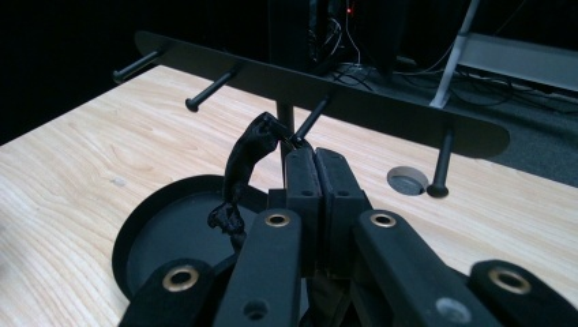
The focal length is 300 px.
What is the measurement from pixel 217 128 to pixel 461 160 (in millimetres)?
347

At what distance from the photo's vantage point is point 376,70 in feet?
5.717

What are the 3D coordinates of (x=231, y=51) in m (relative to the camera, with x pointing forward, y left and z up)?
(1.597, 0.310, 0.606)

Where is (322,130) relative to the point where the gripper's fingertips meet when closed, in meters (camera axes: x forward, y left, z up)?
(0.328, -0.041, 0.056)

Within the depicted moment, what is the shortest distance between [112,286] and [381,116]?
11.48 inches

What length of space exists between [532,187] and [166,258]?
418 mm

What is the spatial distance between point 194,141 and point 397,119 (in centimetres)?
34.6

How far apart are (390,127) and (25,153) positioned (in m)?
0.529

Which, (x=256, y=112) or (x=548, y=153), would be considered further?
(x=548, y=153)

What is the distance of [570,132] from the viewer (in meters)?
1.338

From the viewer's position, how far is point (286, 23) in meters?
1.554

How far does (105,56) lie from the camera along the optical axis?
965 millimetres

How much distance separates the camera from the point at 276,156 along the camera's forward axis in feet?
1.339

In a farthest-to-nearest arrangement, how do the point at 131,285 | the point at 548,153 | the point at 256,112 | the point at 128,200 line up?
the point at 548,153 > the point at 256,112 > the point at 128,200 > the point at 131,285

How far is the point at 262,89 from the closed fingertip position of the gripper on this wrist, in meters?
0.097

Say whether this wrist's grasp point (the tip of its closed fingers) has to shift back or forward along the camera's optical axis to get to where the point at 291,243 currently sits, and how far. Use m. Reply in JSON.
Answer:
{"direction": "back", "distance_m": 0.048}

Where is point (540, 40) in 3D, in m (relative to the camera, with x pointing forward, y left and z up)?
(1.279, -1.094, 0.535)

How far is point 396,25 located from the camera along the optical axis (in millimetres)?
1387

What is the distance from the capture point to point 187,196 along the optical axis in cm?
35.6

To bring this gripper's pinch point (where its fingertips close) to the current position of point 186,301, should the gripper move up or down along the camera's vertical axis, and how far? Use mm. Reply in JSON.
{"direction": "down", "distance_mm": 18}

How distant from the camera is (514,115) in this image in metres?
1.450

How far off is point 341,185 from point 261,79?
0.390ft

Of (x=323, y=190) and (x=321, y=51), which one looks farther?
(x=321, y=51)

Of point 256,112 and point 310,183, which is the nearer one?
point 310,183

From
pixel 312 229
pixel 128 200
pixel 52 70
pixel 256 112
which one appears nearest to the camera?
pixel 312 229

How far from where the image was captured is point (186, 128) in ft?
1.520

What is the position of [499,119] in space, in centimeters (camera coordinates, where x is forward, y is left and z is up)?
(143.1, -102.7, 21.5)
